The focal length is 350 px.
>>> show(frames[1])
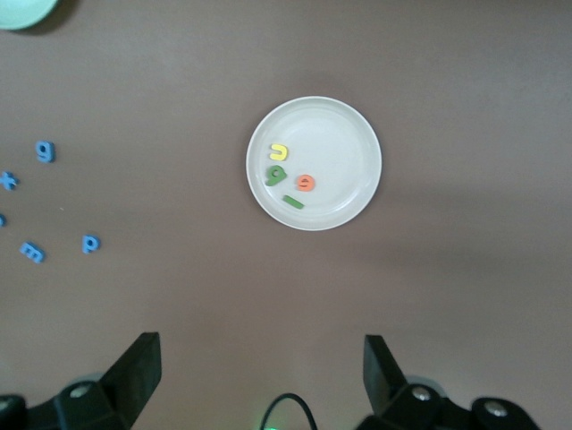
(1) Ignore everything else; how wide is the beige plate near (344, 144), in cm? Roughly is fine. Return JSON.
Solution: {"value_cm": 20}
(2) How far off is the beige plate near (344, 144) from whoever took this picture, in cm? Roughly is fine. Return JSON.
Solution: {"value_cm": 52}
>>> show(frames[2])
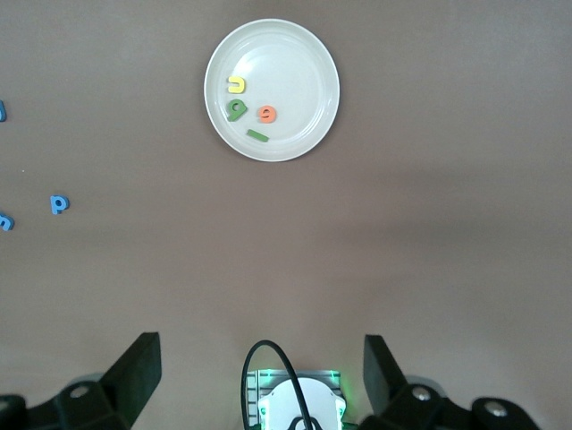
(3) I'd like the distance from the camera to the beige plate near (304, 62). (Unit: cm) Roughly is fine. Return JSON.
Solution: {"value_cm": 51}
